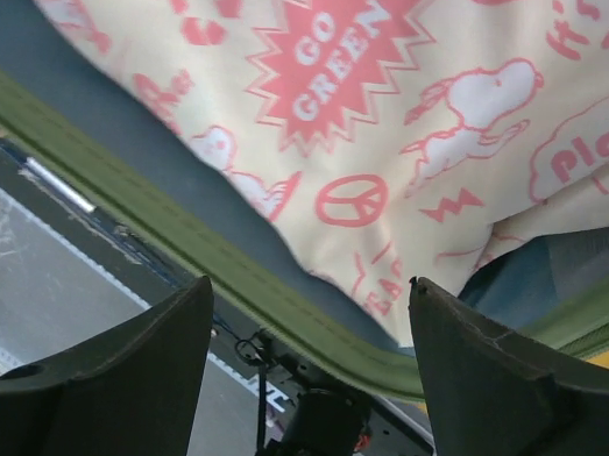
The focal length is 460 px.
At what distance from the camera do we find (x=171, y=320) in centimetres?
10.6

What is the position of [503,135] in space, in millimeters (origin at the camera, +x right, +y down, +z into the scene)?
(67, -31, 151)

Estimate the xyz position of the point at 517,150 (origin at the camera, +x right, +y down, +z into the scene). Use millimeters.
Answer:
(70, -26, 148)

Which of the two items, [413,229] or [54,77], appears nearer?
[413,229]

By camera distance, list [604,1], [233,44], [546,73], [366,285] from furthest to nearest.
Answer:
[366,285] → [233,44] → [546,73] → [604,1]

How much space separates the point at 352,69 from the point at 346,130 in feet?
0.08

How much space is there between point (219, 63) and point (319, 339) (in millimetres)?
127

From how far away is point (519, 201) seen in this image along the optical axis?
0.523 feet

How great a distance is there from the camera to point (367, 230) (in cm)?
20.5

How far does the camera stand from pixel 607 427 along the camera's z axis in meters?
0.05

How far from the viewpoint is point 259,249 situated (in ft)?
0.72

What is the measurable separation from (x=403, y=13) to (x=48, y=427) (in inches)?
5.83

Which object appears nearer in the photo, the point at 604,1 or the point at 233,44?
the point at 604,1

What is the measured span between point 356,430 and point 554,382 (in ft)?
1.20

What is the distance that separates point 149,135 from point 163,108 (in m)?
0.02

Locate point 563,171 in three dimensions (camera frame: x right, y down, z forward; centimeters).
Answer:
(8.3, -1.8, 14.3)

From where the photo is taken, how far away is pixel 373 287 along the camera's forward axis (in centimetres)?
20.4

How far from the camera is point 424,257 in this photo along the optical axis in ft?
0.62

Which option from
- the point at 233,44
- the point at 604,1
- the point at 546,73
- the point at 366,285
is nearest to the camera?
the point at 604,1

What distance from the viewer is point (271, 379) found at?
1.464 feet

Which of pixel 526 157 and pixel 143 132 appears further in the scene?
pixel 143 132

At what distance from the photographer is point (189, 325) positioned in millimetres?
120

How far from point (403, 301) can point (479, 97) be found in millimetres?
90
